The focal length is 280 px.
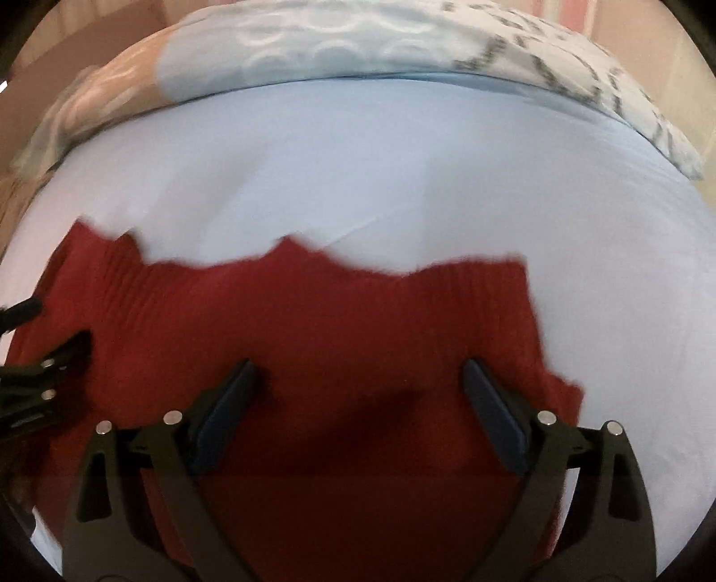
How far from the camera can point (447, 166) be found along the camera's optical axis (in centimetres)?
19.4

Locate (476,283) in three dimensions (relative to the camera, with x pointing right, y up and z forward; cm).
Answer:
(5.7, 0.2, 12.6)

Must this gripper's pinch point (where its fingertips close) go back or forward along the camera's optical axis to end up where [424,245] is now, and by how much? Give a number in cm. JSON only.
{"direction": "forward", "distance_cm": 2.7}

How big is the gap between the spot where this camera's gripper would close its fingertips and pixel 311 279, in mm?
47

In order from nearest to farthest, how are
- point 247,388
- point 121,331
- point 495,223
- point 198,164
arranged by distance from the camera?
point 247,388
point 121,331
point 495,223
point 198,164

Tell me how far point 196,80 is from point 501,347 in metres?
0.536

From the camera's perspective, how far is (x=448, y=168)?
193 mm

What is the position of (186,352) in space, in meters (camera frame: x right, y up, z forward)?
(-0.083, -0.032, 0.114)

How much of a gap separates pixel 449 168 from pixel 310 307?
0.153 meters

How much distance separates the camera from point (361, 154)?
8.06 inches

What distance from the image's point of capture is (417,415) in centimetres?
10.2

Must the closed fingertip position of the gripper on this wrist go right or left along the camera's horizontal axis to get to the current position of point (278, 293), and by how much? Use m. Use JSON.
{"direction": "left", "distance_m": 0.039}

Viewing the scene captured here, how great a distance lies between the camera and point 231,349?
0.115 metres

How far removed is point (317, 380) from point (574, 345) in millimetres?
142

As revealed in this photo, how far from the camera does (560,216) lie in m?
0.167

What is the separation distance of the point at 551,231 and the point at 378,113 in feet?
0.649

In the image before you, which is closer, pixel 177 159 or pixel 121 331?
pixel 121 331

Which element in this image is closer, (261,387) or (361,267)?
(261,387)

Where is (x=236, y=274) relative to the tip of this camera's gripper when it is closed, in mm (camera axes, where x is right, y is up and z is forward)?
(-64, 43, 7)

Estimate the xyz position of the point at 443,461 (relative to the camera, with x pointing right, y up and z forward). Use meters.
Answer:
(0.034, -0.070, 0.091)

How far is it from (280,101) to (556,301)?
1.153 ft

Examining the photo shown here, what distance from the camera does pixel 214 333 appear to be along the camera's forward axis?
11.8 cm

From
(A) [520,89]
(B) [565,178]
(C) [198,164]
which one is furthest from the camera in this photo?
(A) [520,89]

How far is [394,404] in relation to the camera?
10.4 cm

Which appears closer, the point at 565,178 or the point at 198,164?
the point at 565,178

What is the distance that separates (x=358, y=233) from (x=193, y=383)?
0.398 ft

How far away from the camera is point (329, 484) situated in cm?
9.0
